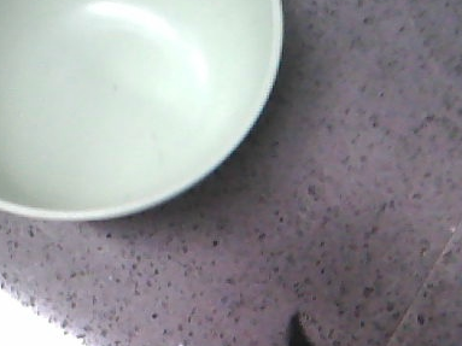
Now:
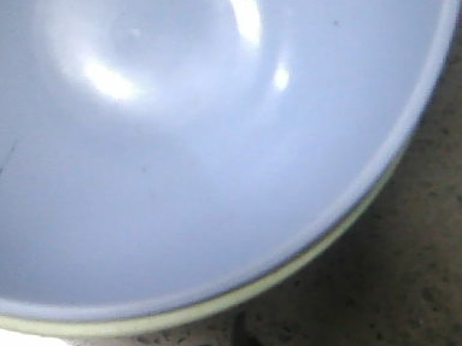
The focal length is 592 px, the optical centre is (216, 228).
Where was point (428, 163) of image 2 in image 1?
[307, 105]
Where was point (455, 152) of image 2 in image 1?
[324, 96]
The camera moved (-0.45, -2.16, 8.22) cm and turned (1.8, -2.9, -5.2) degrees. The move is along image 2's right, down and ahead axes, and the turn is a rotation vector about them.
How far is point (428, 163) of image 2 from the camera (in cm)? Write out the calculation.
Match in image 1: (307, 105)
Lens distortion: small
With the camera's turn undone = (307, 105) rotated by (-1.8, 2.9, 5.2) degrees = (347, 133)
Parallax in x = 347 - 428 = -81 px
Pixels from centre = 347 - 216 = 131 px
Depth = (focal length · move right - pixels from centre · move ahead) / parallax = (592 · (-0.45) - 131 · 8.22) / (-81) = (-266.4 - 1076.82) / (-81) = -1343.22 / (-81) = 16.6 cm
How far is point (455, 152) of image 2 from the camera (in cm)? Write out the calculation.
Match in image 1: (324, 96)
Lens distortion: small
With the camera's turn undone = (324, 96) rotated by (-1.8, 2.9, 5.2) degrees = (365, 126)
Parallax in x = 365 - 455 = -90 px
Pixels from centre = 365 - 216 = 149 px
Depth = (focal length · move right - pixels from centre · move ahead) / parallax = (592 · (-0.45) - 149 · 8.22) / (-90) = (-266.4 - 1224.78) / (-90) = -1491.18 / (-90) = 16.6 cm
